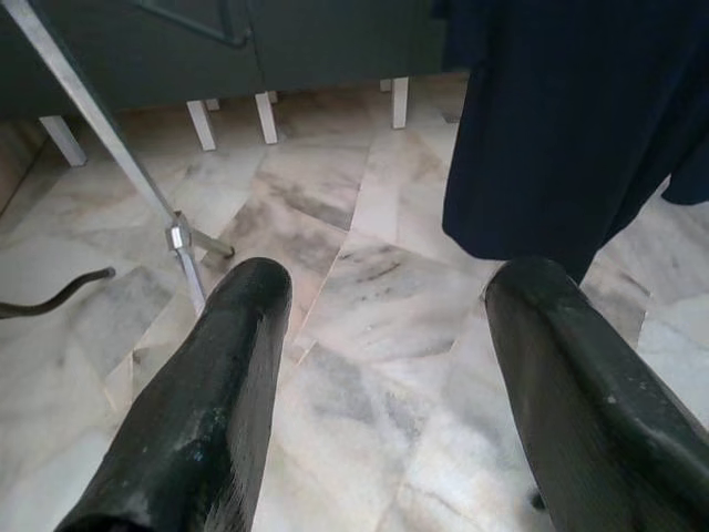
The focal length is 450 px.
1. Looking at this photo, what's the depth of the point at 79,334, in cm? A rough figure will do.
93
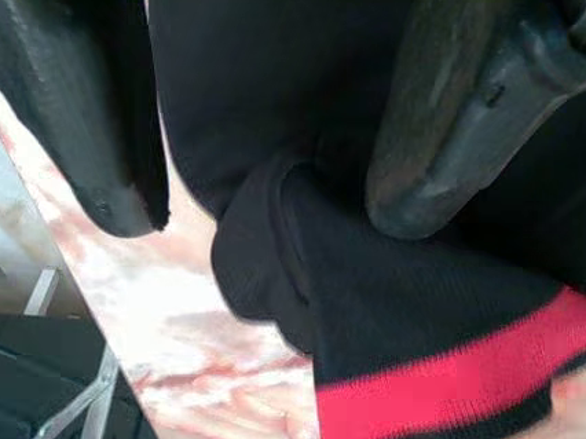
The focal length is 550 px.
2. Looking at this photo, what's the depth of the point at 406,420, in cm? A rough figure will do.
10
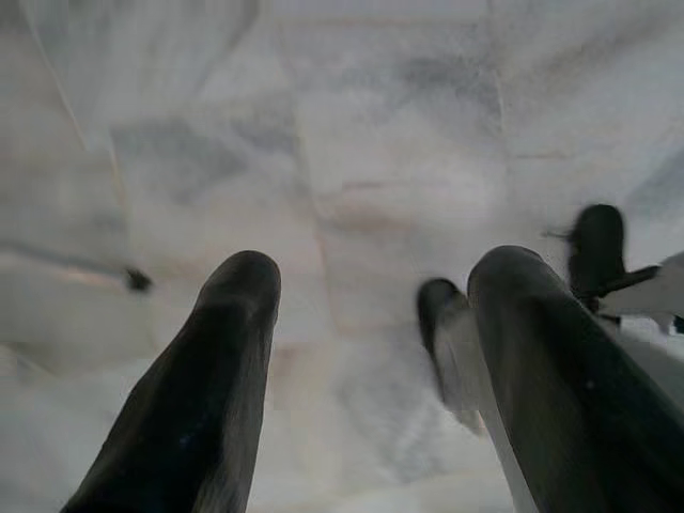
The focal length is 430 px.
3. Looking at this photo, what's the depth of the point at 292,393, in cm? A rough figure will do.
60
